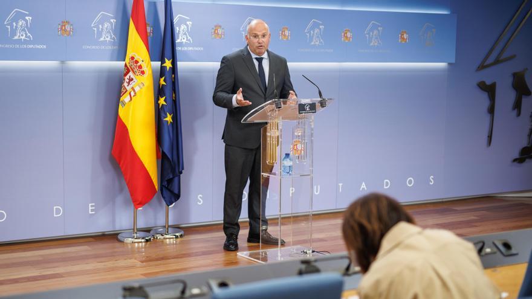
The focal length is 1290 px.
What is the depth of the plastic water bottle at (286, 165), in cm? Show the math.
Opposite edges: (287, 152), (287, 175)
Physical size ~ 17.0 cm
Apparent size = 175 - 152 = 23 px
Depth = focal length * physical size / apparent size = 1290 * 17.0 / 23 = 953.5 cm
